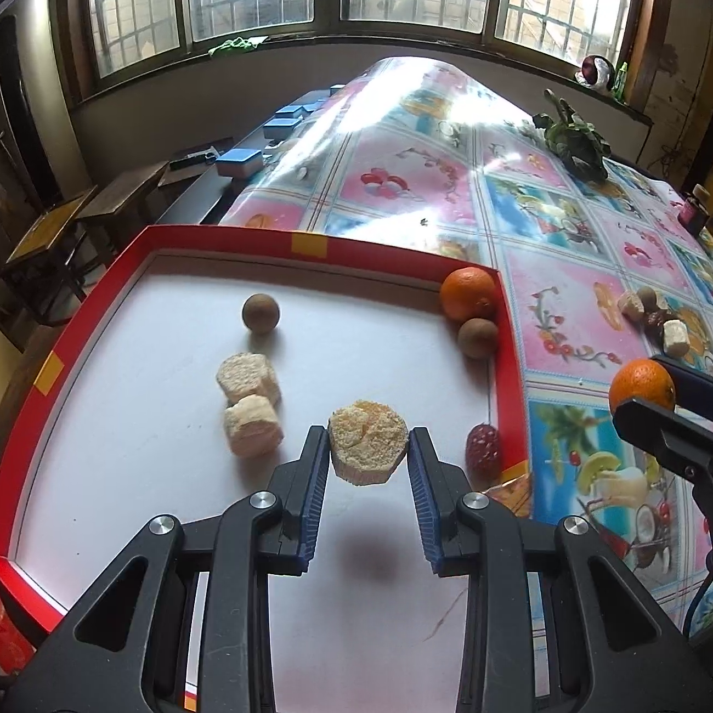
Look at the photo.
### Suppose the pale sugarcane chunk is pushed on its left side, camera view. Does it slide toward the red date?
[A] yes
[B] no
A

### If you're looking at the red date in the image and want to look at the pale sugarcane chunk next, which way do you shift your gaze, right or left?
[A] left
[B] right
A

